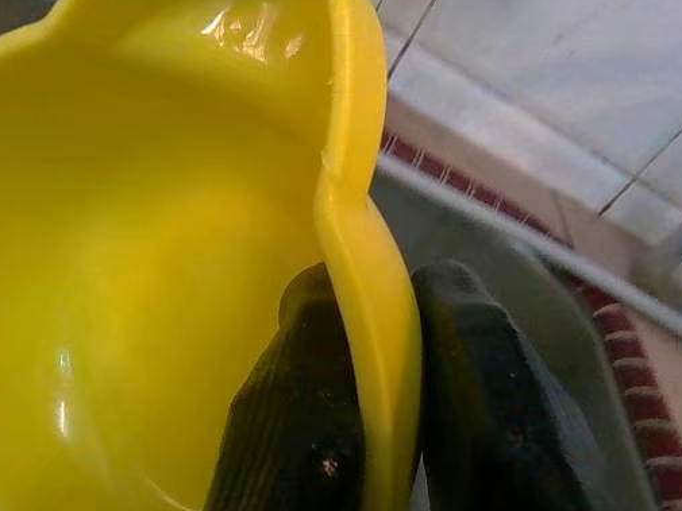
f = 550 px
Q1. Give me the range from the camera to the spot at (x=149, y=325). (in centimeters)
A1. 13.2 centimeters

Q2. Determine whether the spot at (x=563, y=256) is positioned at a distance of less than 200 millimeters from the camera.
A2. no

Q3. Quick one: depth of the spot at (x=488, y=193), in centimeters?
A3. 34.0 centimeters

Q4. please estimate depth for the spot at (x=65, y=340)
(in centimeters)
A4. 12.9 centimeters

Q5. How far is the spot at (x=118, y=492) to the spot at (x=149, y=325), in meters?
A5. 0.040 meters

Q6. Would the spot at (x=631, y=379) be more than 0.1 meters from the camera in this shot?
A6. yes

